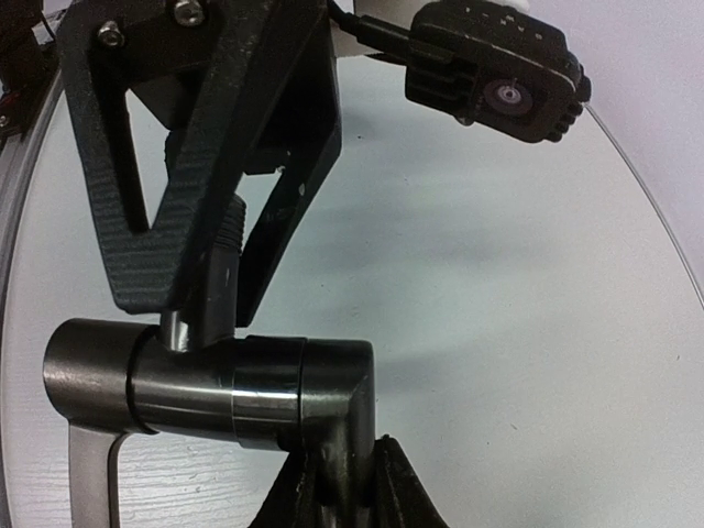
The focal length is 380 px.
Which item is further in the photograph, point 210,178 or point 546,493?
point 546,493

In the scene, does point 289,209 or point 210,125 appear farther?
point 289,209

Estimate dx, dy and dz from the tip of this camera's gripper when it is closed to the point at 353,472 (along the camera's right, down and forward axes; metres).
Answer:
(0.000, -0.007, -0.022)

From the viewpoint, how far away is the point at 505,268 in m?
0.29

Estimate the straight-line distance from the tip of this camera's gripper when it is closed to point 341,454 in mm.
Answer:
25

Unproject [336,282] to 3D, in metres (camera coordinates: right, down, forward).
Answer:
(-0.006, 0.012, 0.270)

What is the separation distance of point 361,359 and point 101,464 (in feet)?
0.25

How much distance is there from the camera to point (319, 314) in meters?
0.26

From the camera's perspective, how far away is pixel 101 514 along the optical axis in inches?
2.88

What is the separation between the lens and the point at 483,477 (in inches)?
8.46

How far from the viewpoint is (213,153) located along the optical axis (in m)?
0.07

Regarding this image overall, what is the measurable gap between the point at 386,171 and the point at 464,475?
9.88 inches

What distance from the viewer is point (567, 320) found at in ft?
0.91

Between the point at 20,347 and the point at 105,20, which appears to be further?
the point at 20,347

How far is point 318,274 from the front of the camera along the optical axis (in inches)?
10.67

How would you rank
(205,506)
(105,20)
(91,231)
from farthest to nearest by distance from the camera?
1. (91,231)
2. (205,506)
3. (105,20)

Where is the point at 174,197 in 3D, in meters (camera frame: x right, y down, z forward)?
(-0.032, -0.013, 0.066)

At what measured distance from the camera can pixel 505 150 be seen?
36.5cm

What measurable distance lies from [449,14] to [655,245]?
0.42 metres

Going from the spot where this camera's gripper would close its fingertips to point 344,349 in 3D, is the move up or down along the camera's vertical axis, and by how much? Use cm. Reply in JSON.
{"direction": "up", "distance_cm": 3.3}

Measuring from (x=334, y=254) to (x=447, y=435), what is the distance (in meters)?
0.15

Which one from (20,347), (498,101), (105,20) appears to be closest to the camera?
(105,20)

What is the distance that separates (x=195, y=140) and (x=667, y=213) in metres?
0.58

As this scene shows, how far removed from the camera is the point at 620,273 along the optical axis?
1.021 feet

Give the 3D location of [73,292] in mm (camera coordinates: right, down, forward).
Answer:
(-206, 21, 238)

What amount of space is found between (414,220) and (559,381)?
0.574 ft

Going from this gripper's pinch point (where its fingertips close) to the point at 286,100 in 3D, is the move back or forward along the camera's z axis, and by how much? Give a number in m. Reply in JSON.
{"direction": "forward", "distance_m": 0.022}
